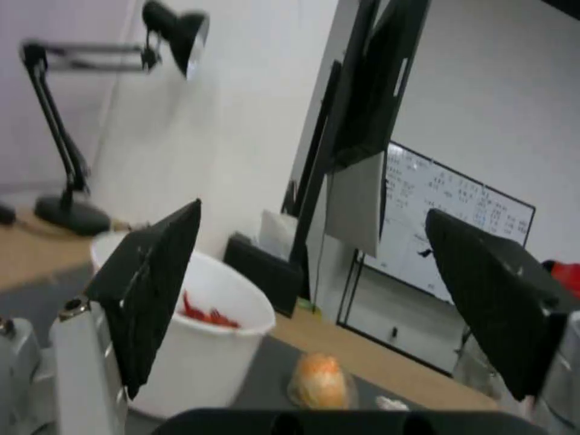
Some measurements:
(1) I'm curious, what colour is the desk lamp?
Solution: The desk lamp is black.
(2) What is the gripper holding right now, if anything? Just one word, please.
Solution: Nothing
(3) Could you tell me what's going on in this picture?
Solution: A robot gripper is open over a desk with a large white tub, a round item in clear wrapping, a monitor and a desk lamp, with a whiteboard in the background.
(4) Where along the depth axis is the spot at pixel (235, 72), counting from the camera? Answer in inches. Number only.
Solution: 33.2
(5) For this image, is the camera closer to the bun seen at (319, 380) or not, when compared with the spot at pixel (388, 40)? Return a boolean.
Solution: true
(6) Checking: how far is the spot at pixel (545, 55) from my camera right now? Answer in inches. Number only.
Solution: 117.4
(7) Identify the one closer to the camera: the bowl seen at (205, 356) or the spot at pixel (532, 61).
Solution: bowl seen at (205, 356)
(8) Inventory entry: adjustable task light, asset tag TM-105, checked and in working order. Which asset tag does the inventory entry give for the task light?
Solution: The asset tag is TM-105.
